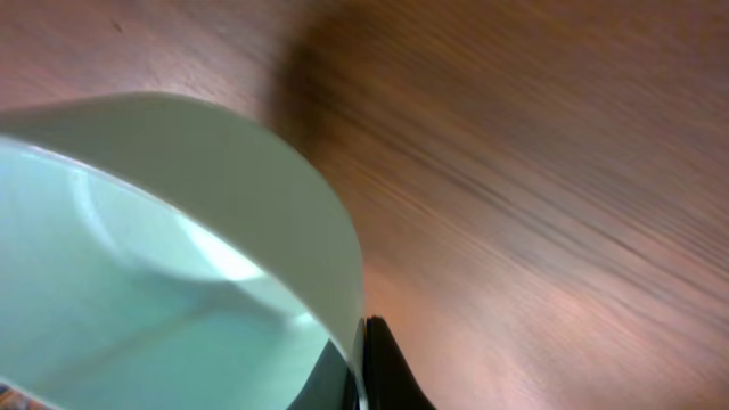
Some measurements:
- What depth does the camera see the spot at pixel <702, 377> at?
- Somewhere near 141 millimetres.
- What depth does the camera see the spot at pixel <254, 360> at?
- Somewhere near 134 millimetres.
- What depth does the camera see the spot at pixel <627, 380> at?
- Somewhere near 153 millimetres.
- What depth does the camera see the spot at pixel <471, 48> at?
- Somewhere near 105 millimetres.
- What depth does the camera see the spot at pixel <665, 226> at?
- Somewhere near 115 millimetres.
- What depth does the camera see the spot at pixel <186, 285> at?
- Somewhere near 138 millimetres.
